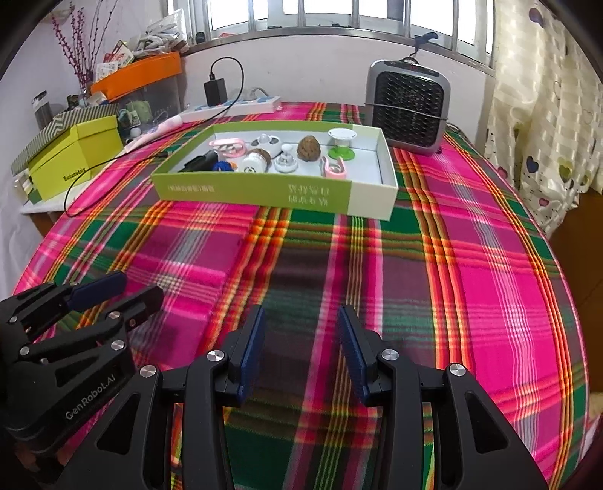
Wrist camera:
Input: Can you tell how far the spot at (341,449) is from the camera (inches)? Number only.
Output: 3.3
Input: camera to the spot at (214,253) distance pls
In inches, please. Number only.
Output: 6.7
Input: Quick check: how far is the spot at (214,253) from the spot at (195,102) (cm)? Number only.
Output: 67.7
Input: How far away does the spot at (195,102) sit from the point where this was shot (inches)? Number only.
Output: 22.4
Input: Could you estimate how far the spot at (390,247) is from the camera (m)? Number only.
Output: 0.169
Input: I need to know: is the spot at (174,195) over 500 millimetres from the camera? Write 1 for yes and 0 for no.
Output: 0
